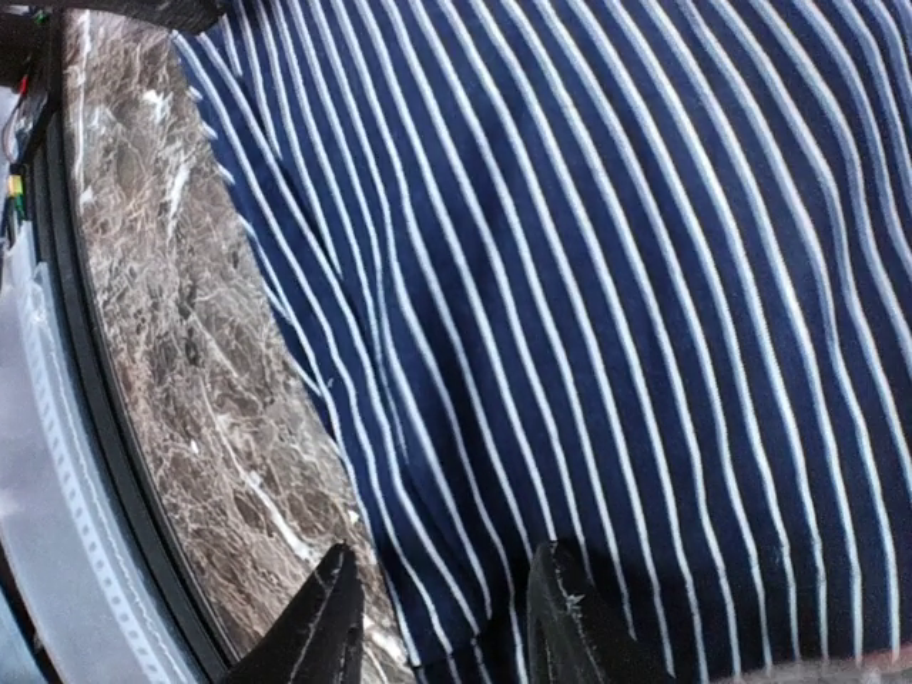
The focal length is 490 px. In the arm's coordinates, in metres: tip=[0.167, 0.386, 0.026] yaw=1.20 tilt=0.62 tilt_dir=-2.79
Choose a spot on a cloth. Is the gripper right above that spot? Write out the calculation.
Cloth: at (580, 245)
Spot straight below the gripper: (455, 579)
Offset right in the picture ~ 0.027 m
Offset up in the picture ~ 0.069 m
Picture right, in the arm's axes = (cos(yaw), sin(yaw)) = (cos(1.20), sin(1.20)) = (0.362, 0.932)
Picture up, in the arm's axes = (-sin(yaw), cos(yaw)) = (-0.932, 0.362)
Move = offset right * picture right + offset up * picture up = 0.027 * (0.362, 0.932) + 0.069 * (-0.932, 0.362) = (-0.055, 0.050) m
New position = tip + move = (0.167, 0.386) + (-0.055, 0.050) = (0.112, 0.436) m
Length of the move = sqrt((-0.055)**2 + 0.050**2) = 0.074 m
Lined up (within 0.02 m)? 0.074 >= 0.02, so no
